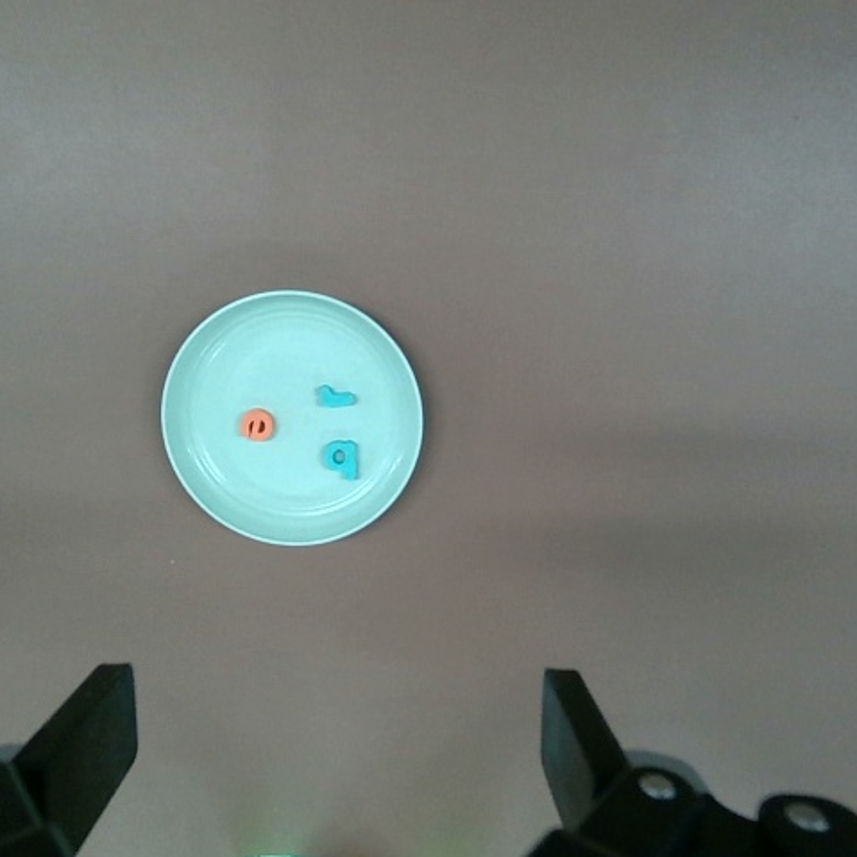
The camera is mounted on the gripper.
[request] Lining up with the round pale mint-green shallow plate located at (x=265, y=353) — what's the left/right and up/down move for the gripper, in meters? Roughly is fine.
[reply] left by 0.08, up by 0.08
[request] Please tell me the depth of the round pale mint-green shallow plate located at (x=265, y=353) as seen from the camera. [meters] Roughly is fine.
[reply] 0.53
